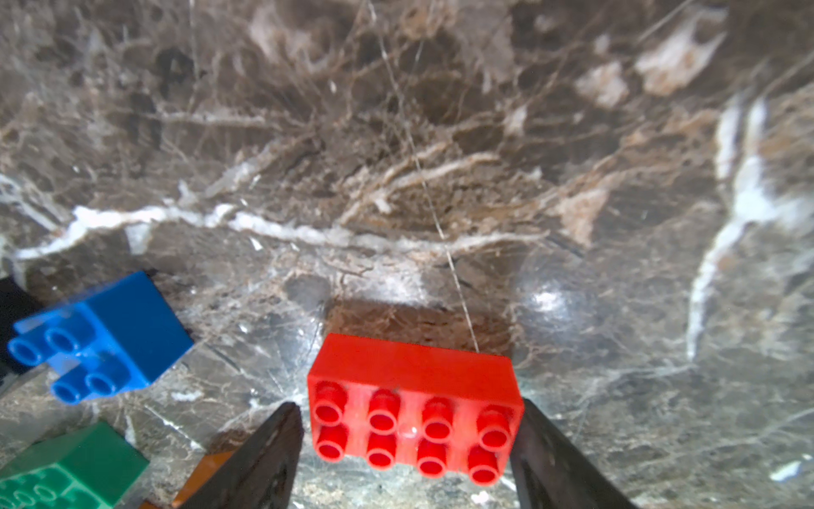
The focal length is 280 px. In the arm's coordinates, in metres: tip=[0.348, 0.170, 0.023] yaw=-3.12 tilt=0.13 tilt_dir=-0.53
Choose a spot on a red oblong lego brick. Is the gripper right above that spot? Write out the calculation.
Red oblong lego brick: at (456, 393)
Where the gripper would land: (408, 415)
Error right in the image ≈ 0.014 m
Error up in the image ≈ 0.018 m
Image right, in the arm's axes = (cos(yaw), sin(yaw)) = (cos(-3.12), sin(-3.12)) = (-1.000, -0.022)
Image up, in the arm's axes = (-sin(yaw), cos(yaw)) = (0.022, -1.000)
Move = error right × image right + error up × image up = 0.014 × (-1.000, -0.022) + 0.018 × (0.022, -1.000) = (-0.014, -0.018) m
Target = tip + move = (0.348, 0.170) + (-0.014, -0.018) = (0.334, 0.152) m
Distance to move = √((-0.014)² + (-0.018)²) = 0.023 m
Lined up (within 0.02 m)? 0.023 ≥ 0.02, so no
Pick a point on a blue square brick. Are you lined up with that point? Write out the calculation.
Blue square brick: at (108, 340)
Where the gripper would land: (408, 415)
Error right in the image ≈ -0.092 m
Error up in the image ≈ 0.026 m
Image right, in the arm's axes = (cos(yaw), sin(yaw)) = (cos(-3.12), sin(-3.12)) = (-1.000, -0.022)
Image up, in the arm's axes = (-sin(yaw), cos(yaw)) = (0.022, -1.000)
Move = error right × image right + error up × image up = -0.092 × (-1.000, -0.022) + 0.026 × (0.022, -1.000) = (0.093, -0.024) m
Target = tip + move = (0.348, 0.170) + (0.093, -0.024) = (0.441, 0.146) m
Distance to move = √(0.093² + (-0.024)²) = 0.096 m
Lined up (within 0.02 m)? 0.096 ≥ 0.02, so no
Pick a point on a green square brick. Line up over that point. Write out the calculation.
Green square brick: at (77, 471)
Where the gripper would land: (408, 415)
Error right in the image ≈ -0.145 m
Error up in the image ≈ -0.048 m
Image right, in the arm's axes = (cos(yaw), sin(yaw)) = (cos(-3.12), sin(-3.12)) = (-1.000, -0.022)
Image up, in the arm's axes = (-sin(yaw), cos(yaw)) = (0.022, -1.000)
Move = error right × image right + error up × image up = -0.145 × (-1.000, -0.022) + (-0.048) × (0.022, -1.000) = (0.144, 0.051) m
Target = tip + move = (0.348, 0.170) + (0.144, 0.051) = (0.492, 0.221) m
Distance to move = √(0.144² + 0.051²) = 0.153 m
Already lined up (within 0.02 m)? 0.153 ≥ 0.02, so no
